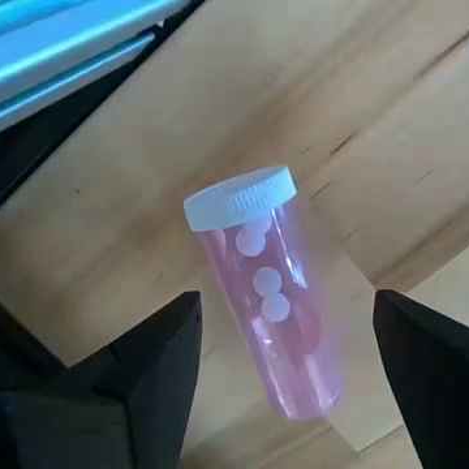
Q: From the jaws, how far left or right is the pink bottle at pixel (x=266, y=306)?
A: left by 0.007 m
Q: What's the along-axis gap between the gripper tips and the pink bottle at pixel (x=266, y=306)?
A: about 0.009 m
